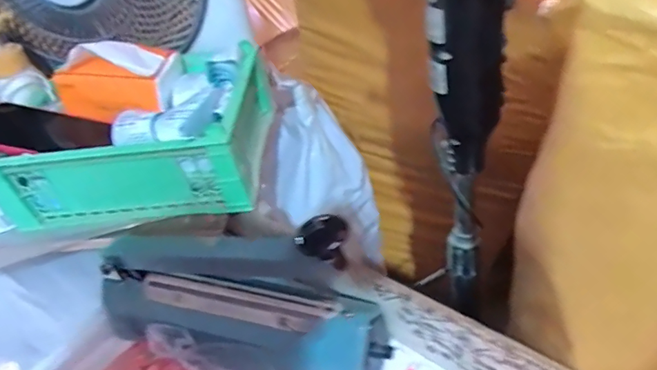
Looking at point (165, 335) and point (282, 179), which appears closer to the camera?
point (165, 335)

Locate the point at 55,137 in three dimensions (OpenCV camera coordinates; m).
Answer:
(-0.346, -0.061, 0.627)

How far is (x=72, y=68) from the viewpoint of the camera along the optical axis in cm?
55.9

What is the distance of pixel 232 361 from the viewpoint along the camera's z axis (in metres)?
0.476

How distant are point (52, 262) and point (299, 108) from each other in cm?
38.7

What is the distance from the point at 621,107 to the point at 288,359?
353 millimetres

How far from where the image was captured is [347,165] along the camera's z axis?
2.694 ft

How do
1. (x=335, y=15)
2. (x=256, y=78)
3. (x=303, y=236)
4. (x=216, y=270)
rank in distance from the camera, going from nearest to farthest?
(x=303, y=236)
(x=216, y=270)
(x=256, y=78)
(x=335, y=15)

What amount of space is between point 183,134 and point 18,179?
0.649ft

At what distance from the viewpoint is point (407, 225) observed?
1.114m

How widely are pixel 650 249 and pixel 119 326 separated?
1.694 ft

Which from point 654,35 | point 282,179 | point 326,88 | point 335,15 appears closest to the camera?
point 654,35

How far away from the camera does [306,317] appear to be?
0.459m

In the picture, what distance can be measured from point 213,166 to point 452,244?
0.989 ft

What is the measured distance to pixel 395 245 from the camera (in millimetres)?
1129

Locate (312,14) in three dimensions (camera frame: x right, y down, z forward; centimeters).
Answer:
(-3.0, -31.8, 90.2)

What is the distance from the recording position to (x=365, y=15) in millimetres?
932

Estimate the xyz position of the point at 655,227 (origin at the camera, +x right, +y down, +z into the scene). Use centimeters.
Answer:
(18.5, 2.4, 26.6)

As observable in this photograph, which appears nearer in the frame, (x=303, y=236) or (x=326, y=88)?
(x=303, y=236)

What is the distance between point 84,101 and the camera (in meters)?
0.594

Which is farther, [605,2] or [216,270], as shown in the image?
[216,270]

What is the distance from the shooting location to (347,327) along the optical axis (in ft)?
1.460

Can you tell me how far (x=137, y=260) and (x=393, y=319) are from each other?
0.268 metres
